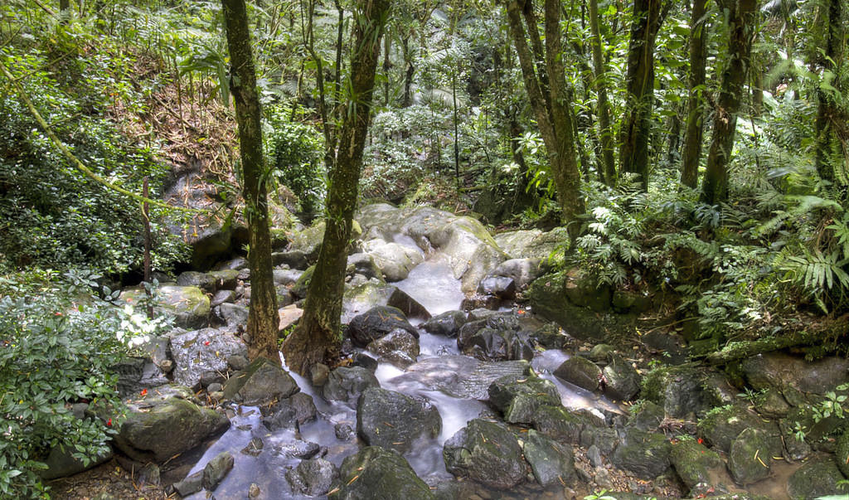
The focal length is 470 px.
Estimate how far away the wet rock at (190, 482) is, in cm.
339.3
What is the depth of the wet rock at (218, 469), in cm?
356.4
